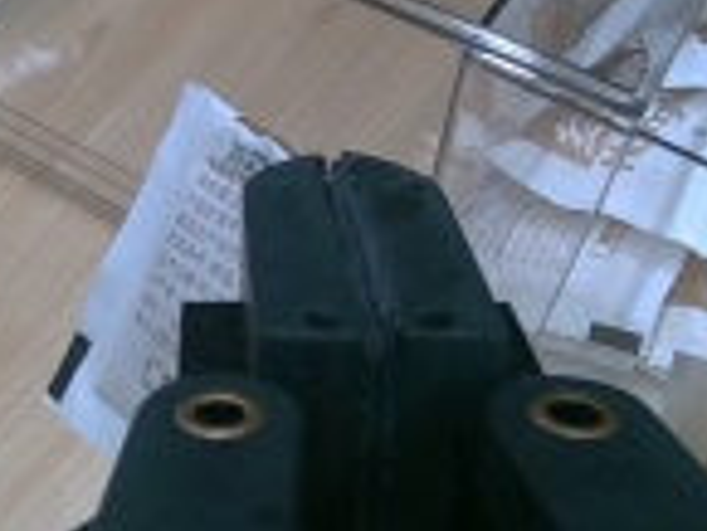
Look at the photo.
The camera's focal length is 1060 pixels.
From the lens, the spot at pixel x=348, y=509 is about 0.08 m away.
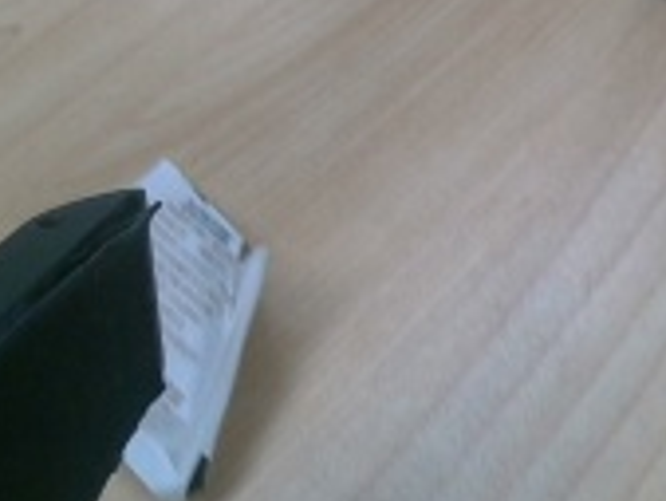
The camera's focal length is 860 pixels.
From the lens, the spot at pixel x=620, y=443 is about 0.16 m away.
